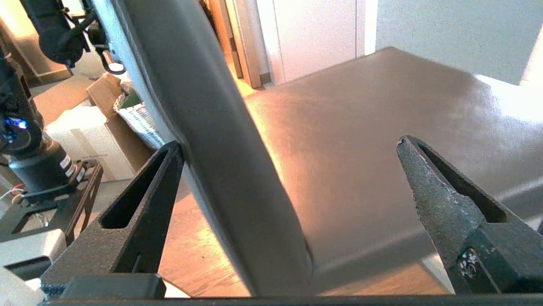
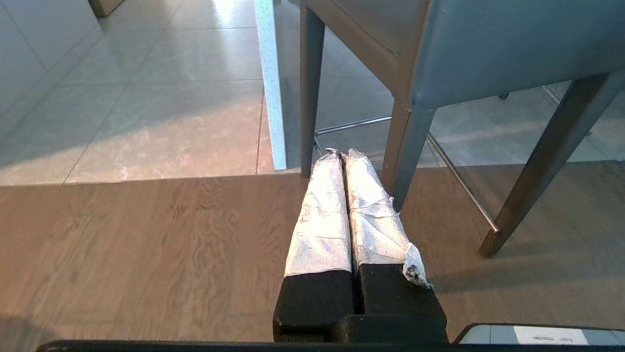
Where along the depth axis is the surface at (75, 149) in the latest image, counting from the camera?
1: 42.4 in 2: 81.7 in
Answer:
1
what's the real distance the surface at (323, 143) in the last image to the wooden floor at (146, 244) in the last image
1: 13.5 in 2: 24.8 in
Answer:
2
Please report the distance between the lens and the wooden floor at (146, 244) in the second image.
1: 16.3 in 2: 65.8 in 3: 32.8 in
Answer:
3
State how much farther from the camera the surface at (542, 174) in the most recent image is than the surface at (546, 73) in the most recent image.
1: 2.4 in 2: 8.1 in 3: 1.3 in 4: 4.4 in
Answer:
2
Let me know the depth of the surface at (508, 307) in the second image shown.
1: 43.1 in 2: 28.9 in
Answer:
2
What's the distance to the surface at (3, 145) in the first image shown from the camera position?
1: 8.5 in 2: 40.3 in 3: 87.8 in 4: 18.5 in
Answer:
4
